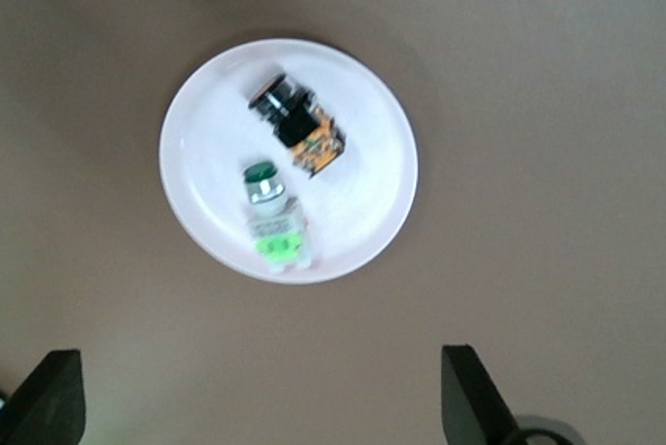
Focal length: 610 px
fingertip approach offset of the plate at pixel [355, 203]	27.2 cm
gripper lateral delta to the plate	5.2 cm right
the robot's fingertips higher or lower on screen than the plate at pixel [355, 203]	lower
